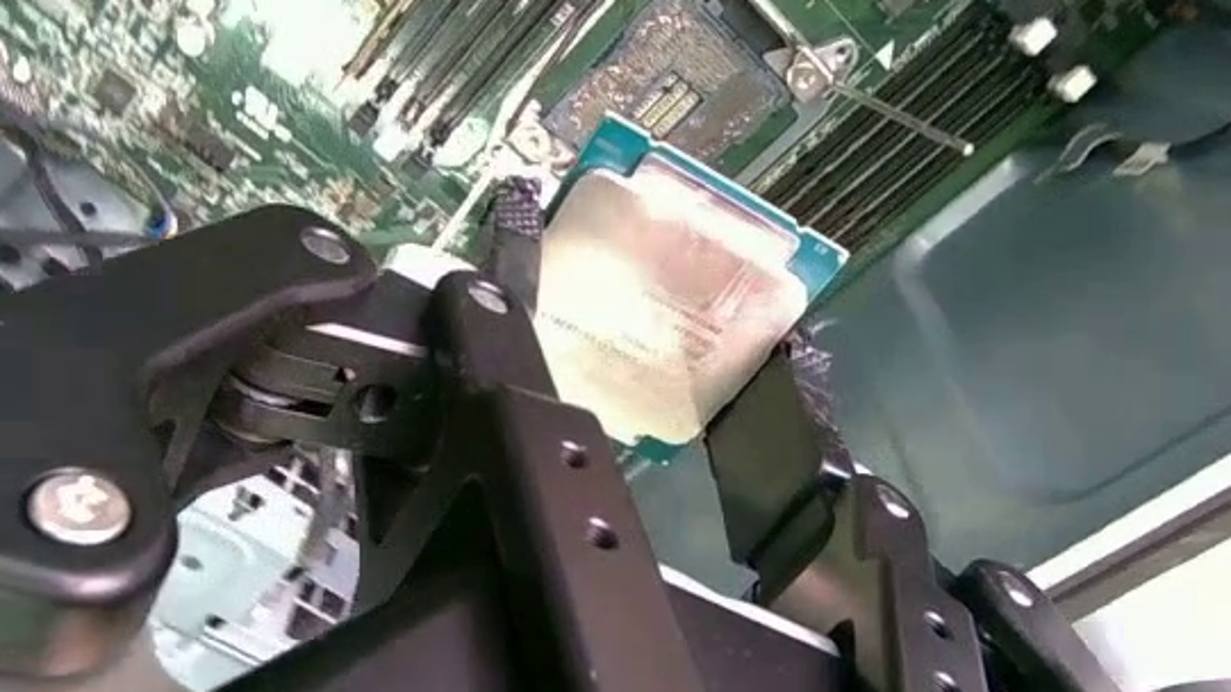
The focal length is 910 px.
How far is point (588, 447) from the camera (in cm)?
8.9
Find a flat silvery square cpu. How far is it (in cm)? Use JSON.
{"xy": [672, 292], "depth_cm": 14.2}
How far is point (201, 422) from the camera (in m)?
0.099
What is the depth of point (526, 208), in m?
0.138
